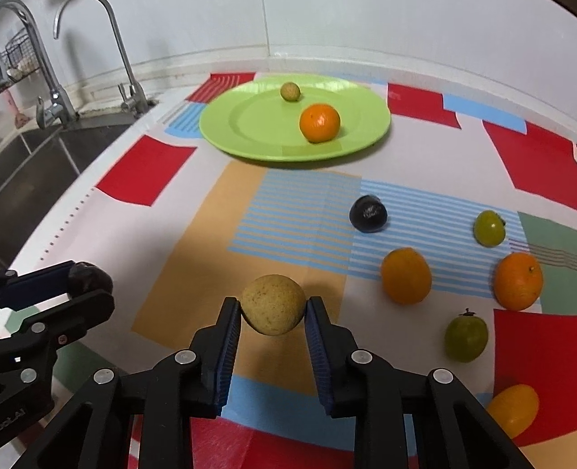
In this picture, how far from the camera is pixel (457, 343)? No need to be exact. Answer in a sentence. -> Seen from the camera, pixel (457, 343) lies at a depth of 12 cm.
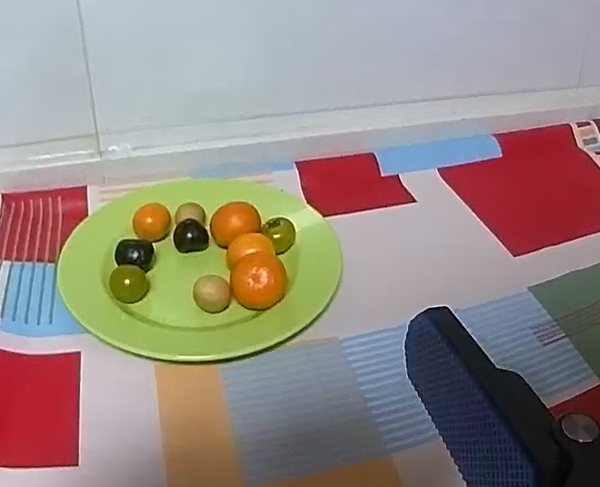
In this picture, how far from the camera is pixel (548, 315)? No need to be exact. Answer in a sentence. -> Seen from the camera, pixel (548, 315) lies at a depth of 40 cm.
